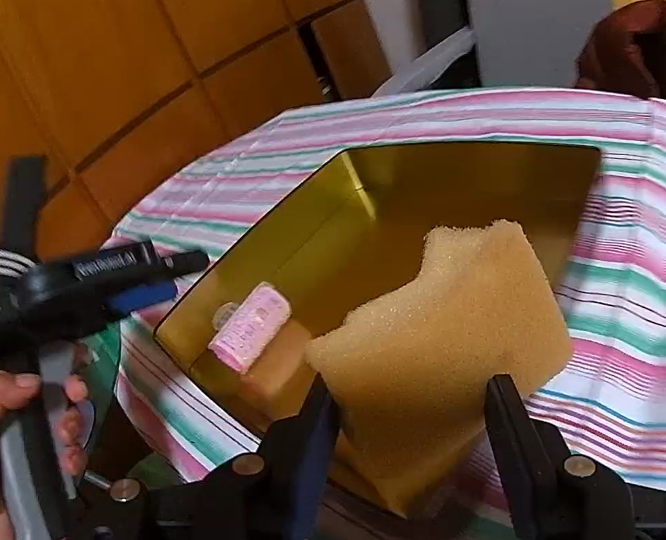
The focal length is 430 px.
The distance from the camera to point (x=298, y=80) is 1178 millimetres.
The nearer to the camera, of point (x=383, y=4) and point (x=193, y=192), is point (x=193, y=192).
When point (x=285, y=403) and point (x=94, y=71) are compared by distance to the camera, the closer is point (x=285, y=403).
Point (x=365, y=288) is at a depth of 335 millimetres.
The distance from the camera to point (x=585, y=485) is 60 millimetres.
